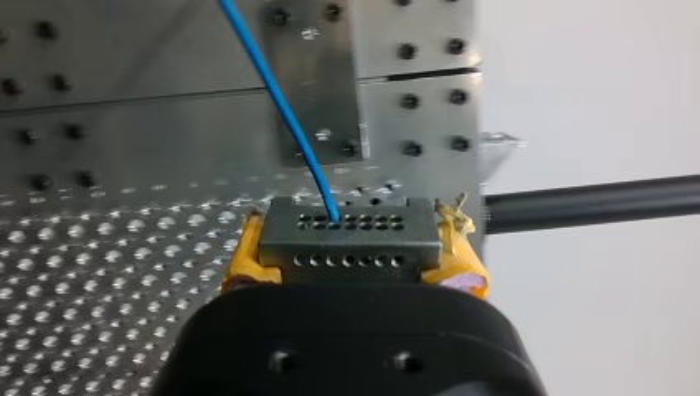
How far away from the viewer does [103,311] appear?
1.217 feet

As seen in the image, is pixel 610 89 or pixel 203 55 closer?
pixel 203 55

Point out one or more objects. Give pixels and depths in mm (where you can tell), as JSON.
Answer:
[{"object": "perforated bench", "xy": [106, 248], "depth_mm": 357}, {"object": "blue cable", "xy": [283, 99]}, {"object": "connector", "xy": [347, 240], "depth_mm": 120}]

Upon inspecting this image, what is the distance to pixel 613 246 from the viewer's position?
1.418 ft

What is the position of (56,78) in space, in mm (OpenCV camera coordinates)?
(-193, -87, 326)

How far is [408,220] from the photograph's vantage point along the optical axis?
127 millimetres

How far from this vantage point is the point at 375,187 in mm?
350

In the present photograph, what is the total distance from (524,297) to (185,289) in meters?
0.286

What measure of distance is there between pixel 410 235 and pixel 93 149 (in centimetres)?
29.4

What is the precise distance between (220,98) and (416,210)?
0.239 meters

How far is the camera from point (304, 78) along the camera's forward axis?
1.070 ft

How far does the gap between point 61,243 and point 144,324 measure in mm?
82

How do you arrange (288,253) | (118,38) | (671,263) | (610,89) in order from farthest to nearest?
(671,263) → (610,89) → (118,38) → (288,253)

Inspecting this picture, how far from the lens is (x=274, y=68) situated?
325mm

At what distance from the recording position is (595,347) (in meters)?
0.466

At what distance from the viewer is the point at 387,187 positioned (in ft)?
1.148

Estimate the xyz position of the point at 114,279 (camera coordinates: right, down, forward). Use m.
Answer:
(-0.173, 0.050, 0.364)

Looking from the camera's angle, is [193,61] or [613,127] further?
[613,127]
